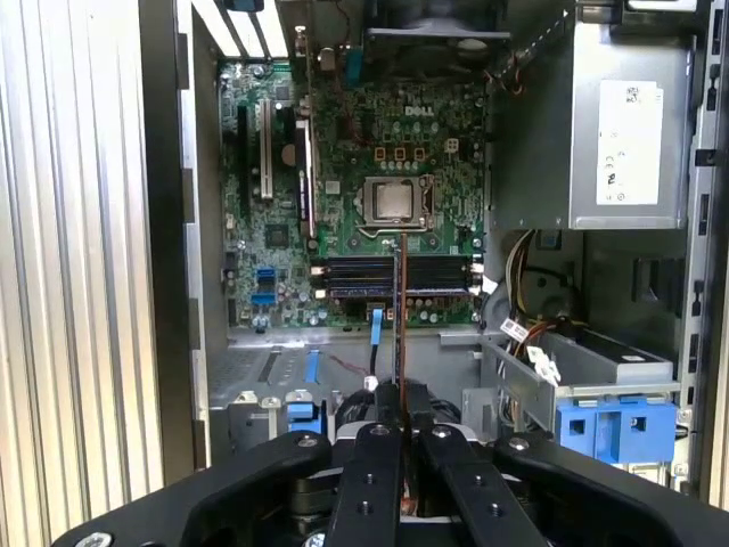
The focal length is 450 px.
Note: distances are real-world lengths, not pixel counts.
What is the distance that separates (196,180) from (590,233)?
366mm

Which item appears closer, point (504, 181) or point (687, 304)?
point (687, 304)

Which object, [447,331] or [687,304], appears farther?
[447,331]

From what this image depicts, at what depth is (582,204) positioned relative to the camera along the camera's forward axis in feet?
0.958

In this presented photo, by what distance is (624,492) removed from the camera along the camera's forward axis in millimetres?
86

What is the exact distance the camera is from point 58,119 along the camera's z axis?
1.340 ft

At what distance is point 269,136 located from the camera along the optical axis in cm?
39.7

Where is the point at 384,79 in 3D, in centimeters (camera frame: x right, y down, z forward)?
(1.5, -16.1, 36.2)

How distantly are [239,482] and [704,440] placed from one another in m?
0.338

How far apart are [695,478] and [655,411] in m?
0.059

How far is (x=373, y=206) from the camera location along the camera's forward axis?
1.374ft

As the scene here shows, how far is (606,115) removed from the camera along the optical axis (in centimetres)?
28.7

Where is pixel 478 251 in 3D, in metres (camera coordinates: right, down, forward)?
(0.110, -0.026, 0.436)

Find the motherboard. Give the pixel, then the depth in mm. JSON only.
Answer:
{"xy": [342, 147], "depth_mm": 417}

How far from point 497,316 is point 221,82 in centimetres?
34.1

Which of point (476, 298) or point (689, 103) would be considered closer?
point (689, 103)

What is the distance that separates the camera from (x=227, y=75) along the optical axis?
15.71 inches

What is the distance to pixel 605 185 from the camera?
0.292 metres
